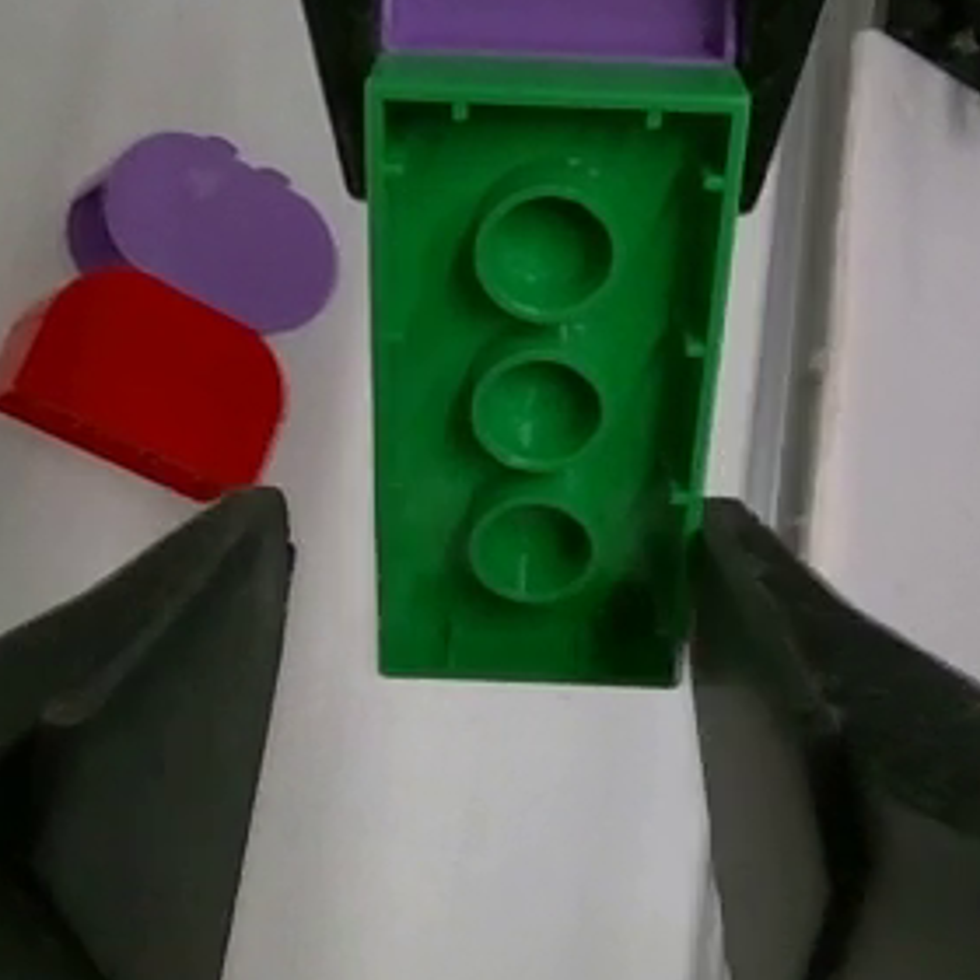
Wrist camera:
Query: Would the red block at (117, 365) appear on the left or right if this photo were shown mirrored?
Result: Right.
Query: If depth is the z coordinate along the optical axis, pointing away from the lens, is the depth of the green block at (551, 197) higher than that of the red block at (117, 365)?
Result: No.
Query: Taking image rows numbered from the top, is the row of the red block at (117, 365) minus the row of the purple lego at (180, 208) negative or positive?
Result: Positive.
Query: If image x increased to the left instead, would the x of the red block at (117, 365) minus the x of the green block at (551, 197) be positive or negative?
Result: Positive.
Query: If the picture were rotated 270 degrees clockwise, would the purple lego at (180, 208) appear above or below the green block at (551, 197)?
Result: Below.
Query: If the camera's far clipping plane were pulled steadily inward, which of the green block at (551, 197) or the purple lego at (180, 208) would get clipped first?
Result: The purple lego.
